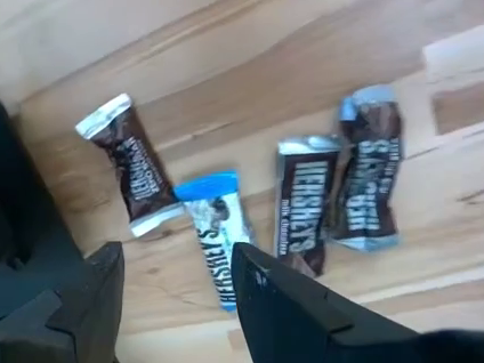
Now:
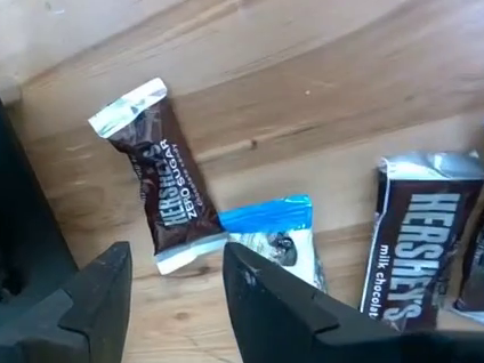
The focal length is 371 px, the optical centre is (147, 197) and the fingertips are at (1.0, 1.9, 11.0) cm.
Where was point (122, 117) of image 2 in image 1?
[100, 122]
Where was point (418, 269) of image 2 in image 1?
[308, 214]
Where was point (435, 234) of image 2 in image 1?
[315, 189]
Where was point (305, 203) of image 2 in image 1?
[232, 176]
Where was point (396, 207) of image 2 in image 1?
[288, 173]
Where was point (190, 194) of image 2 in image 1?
[152, 175]
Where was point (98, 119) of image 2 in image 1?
[82, 125]
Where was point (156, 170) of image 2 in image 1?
[127, 159]
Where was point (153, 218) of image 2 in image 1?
[127, 195]
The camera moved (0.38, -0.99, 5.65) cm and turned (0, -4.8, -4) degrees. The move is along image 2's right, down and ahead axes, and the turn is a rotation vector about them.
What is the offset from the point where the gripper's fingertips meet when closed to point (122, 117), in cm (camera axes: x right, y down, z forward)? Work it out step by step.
Same point in image 1: (100, 122)
Lens distortion: small
With the camera's turn undone = (100, 122) rotated by (0, 4.8, 4) degrees = (137, 120)
Parallax in x = 137 - 122 = 15 px
Pixels from centre = 137 - 147 = -10 px
Depth = (focal length * move right - pixels from centre * move ahead) / parallax = (371 * 0.38 - (-10) * 5.65) / 15 = (140.98 - (-56.5)) / 15 = 197.48 / 15 = 13.2 cm
Right of the camera = (x - centre x) * depth / focal length = (122 - 147) * 13.2 / 371 = -0.9 cm
Down from the camera = (y - centre y) * depth / focal length = (117 - 197) * 13.2 / 371 = -2.8 cm
Offset = (right, down, depth) - fingertips = (-0.9, -2.8, 13.2) - (1.0, 1.9, 11.0) = (-1.9, -4.7, 2.2) cm
Would the fingertips close on that exact spot? no
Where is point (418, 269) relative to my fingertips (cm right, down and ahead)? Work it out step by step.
Same point in image 1: (308, 214)
Lens distortion: small
With the camera's turn undone = (308, 214) rotated by (0, 4.8, 4) degrees = (345, 227)
Parallax in x = 345 - 418 = -73 px
Pixels from centre = 345 - 147 = 198 px
Depth = (focal length * move right - pixels from centre * move ahead) / parallax = (371 * 0.38 - 198 * 5.65) / (-73) = (140.98 - 1118.7) / (-73) = -977.72 / (-73) = 13.4 cm
Right of the camera = (x - centre x) * depth / focal length = (418 - 147) * 13.4 / 371 = 9.8 cm
Down from the camera = (y - centre y) * depth / focal length = (269 - 197) * 13.4 / 371 = 2.6 cm
Offset = (right, down, depth) - fingertips = (9.8, 2.6, 13.4) - (1.0, 1.9, 11.0) = (8.8, 0.7, 2.4) cm
Would the fingertips close on that exact spot? no
